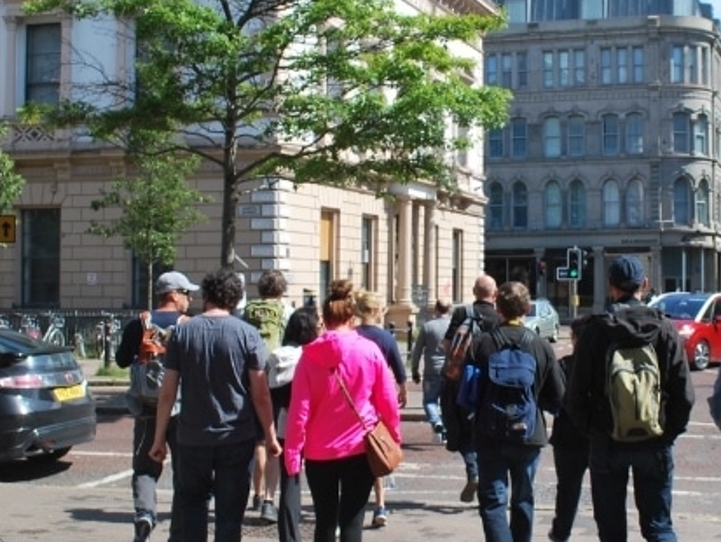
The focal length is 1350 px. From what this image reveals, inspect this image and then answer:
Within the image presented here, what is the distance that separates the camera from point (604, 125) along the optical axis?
241 ft

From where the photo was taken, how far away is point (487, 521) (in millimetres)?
6977

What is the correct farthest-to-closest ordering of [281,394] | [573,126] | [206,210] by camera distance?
[573,126], [206,210], [281,394]

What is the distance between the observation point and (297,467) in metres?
7.86

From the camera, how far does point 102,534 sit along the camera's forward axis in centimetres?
940

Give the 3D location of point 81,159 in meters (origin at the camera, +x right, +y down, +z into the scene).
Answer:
(-6.76, -2.74, 34.11)

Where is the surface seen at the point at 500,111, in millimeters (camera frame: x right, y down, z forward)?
(2255, -2588, 21656)

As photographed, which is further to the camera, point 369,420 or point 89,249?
point 89,249

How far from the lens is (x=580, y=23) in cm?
7308

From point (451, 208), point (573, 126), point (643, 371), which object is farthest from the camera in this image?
point (573, 126)

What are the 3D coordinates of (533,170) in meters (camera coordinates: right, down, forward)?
(9.65, -5.61, 74.72)

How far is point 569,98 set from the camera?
73.9 meters

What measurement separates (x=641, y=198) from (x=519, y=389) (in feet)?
223

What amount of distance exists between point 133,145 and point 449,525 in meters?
13.9

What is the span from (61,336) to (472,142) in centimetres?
1325

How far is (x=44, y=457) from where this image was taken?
13.8 m

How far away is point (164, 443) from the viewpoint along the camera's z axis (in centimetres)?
776

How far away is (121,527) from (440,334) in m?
3.93

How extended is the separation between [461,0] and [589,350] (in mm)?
37475

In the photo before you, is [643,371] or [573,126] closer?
[643,371]

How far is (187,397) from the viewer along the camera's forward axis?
289 inches

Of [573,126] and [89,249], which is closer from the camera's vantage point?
[89,249]

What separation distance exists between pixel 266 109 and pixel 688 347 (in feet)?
29.3
